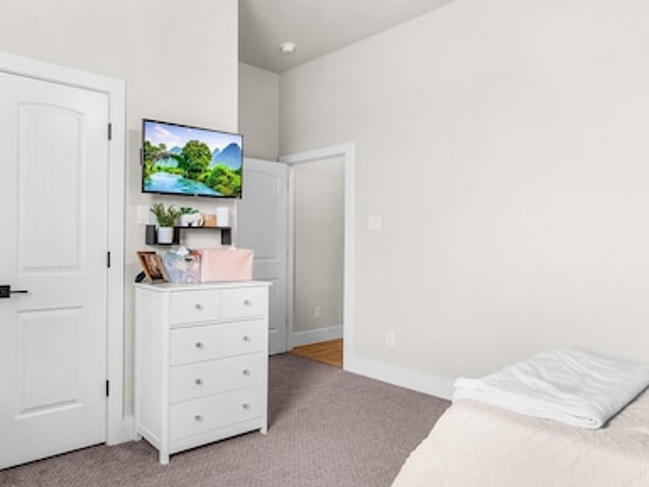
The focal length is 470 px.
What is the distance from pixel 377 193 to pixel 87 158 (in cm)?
253

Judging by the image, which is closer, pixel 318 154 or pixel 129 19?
pixel 129 19

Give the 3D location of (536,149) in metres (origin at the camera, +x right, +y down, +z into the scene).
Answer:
(1.38, -0.63, 3.45)

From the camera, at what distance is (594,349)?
3214 millimetres

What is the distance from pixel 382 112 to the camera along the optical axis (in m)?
4.22

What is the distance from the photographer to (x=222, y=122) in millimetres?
3171

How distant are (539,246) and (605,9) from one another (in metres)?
1.49

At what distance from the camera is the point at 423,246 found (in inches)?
156

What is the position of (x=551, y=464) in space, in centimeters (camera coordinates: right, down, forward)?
(77, 77, 182)

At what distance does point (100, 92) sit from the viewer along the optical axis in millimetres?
2505

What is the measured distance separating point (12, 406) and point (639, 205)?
3.66 meters

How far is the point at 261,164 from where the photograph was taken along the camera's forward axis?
15.4ft

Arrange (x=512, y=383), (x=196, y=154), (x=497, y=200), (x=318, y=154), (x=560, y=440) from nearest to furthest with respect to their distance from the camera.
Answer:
(x=560, y=440)
(x=512, y=383)
(x=196, y=154)
(x=497, y=200)
(x=318, y=154)

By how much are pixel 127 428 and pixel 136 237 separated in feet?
3.72

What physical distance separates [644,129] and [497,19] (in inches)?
48.7

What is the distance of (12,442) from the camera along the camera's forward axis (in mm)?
2155

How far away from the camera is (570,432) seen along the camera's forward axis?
191 centimetres

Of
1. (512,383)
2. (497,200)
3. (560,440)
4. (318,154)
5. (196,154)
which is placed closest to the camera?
(560,440)

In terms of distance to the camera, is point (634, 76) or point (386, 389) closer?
point (634, 76)

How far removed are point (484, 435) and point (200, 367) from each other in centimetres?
143

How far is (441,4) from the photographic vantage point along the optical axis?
382 centimetres

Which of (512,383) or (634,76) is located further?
(634,76)

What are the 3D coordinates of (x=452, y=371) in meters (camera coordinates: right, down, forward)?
(0.92, 0.97, 3.79)
